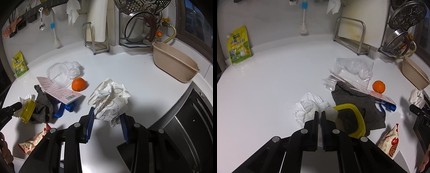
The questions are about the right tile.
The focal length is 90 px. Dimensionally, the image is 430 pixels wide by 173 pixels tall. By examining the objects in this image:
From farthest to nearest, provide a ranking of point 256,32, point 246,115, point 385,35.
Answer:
point 385,35
point 256,32
point 246,115

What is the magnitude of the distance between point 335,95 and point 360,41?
0.312 m

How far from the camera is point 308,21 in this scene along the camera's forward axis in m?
0.385

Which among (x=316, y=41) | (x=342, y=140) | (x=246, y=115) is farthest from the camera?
(x=316, y=41)

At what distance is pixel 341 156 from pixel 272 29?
0.507 m

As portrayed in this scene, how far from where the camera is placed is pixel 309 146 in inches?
2.41

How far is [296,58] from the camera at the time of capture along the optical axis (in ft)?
1.037

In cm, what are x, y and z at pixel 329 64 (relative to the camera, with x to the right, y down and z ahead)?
(2.0, -7.5, 30.2)

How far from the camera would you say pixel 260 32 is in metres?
0.302

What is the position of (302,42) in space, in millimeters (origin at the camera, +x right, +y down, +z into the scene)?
(-112, -247, 454)

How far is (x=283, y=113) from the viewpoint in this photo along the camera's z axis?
159 mm

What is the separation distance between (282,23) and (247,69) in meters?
0.274

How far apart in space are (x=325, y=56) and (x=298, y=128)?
27.9 cm

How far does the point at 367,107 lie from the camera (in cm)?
15.5

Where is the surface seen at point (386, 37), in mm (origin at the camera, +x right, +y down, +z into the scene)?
(321, -252, 326)

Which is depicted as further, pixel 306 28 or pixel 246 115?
pixel 306 28

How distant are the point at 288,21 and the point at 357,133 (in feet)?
1.656

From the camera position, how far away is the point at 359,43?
16.28 inches

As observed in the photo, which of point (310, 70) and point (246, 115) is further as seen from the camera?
point (310, 70)

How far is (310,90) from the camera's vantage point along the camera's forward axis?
20.7 cm

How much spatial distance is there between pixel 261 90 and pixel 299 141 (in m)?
0.194

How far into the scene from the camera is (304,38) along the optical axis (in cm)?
44.3

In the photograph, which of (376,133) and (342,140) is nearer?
(342,140)
